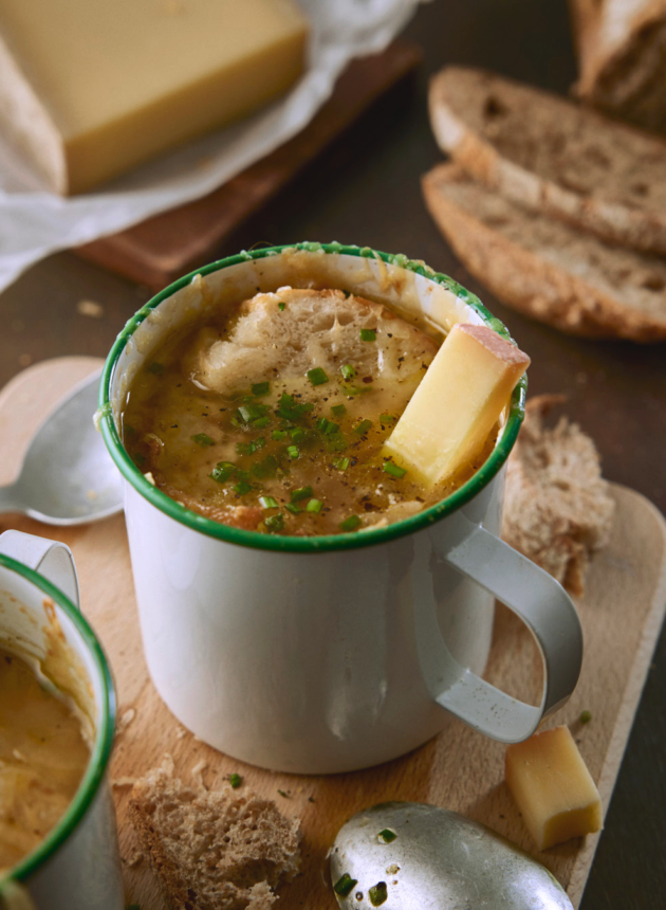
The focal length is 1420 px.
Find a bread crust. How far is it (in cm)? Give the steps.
Pixel: (555, 496)
Edges: (542, 395), (570, 592)
Span in the image = √((570 − 542)² + (592 − 395)²) = 199 px
Real span ≈ 5.2 cm
Distance from the camera = focal length × real span ÷ span in the image = 1420 × 5.2 ÷ 199 = 37.1 cm
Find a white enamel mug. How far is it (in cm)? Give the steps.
Pixel: (331, 595)
Edges: (213, 265), (403, 751)
Span in the image = √((403 − 213)² + (751 − 265)²) = 522 px
Real span ≈ 10.9 cm
Distance from the camera = focal length × real span ÷ span in the image = 1420 × 10.9 ÷ 522 = 29.7 cm
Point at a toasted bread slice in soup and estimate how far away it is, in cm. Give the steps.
Pixel: (308, 341)
Edges: (193, 347), (426, 334)
Span in the image = √((426 − 193)² + (347 − 334)²) = 233 px
Real span ≈ 5.3 cm
Distance from the camera = focal length × real span ÷ span in the image = 1420 × 5.3 ÷ 233 = 32.3 cm
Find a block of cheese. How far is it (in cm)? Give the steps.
Pixel: (457, 403)
Edges: (412, 471), (499, 335)
Span in the image = √((499 − 412)² + (471 − 335)²) = 161 px
Real span ≈ 3.3 cm
Distance from the camera = focal length × real span ÷ span in the image = 1420 × 3.3 ÷ 161 = 29.1 cm
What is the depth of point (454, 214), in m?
0.498
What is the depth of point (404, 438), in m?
0.297
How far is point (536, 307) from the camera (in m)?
0.480
